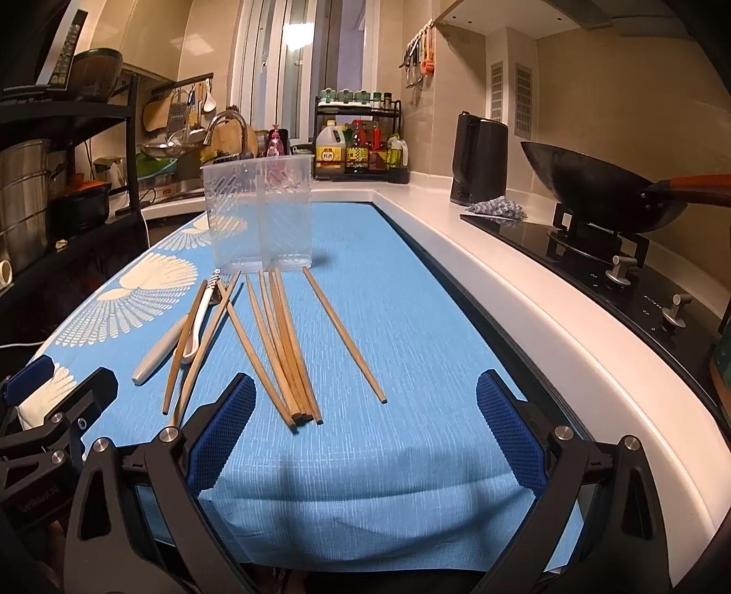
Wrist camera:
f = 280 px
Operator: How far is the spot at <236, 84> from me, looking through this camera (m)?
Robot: 1.049 meters
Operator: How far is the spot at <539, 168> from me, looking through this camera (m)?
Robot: 0.372 meters
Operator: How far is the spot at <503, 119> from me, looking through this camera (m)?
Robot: 0.743 meters
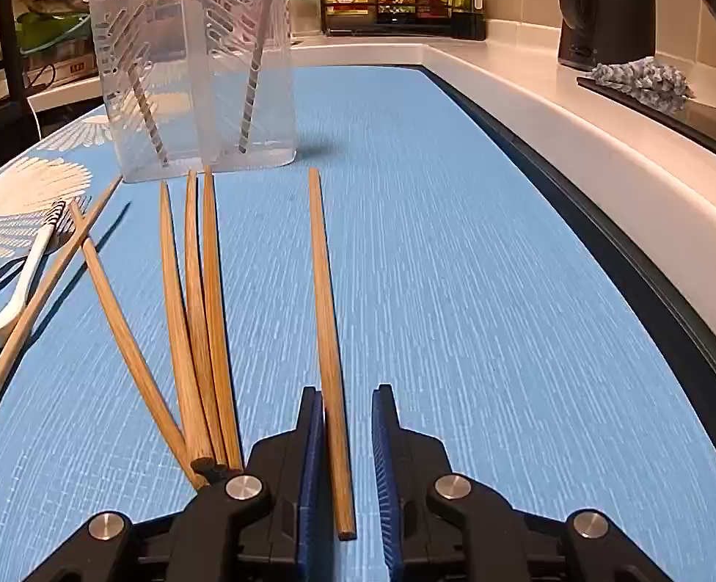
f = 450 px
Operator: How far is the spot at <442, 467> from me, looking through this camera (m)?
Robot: 0.087 meters
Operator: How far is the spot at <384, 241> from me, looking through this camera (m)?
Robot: 0.217 meters
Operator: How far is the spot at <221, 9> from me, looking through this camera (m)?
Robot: 0.248 meters
